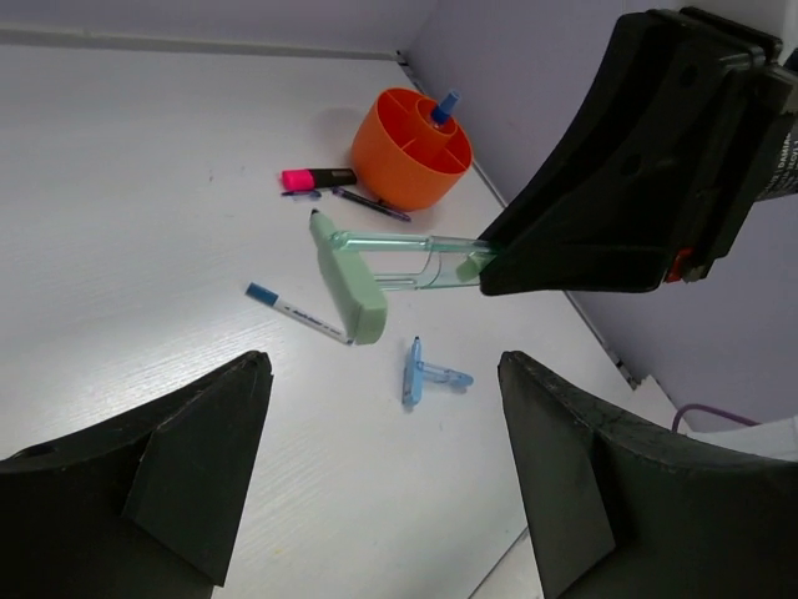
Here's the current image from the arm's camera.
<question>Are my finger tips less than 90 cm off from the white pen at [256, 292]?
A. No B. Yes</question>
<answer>B</answer>
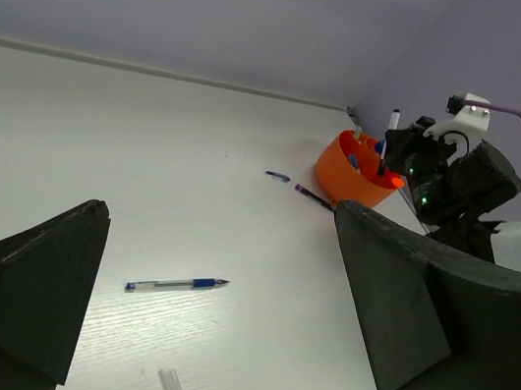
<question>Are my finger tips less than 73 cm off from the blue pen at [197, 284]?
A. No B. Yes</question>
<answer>B</answer>
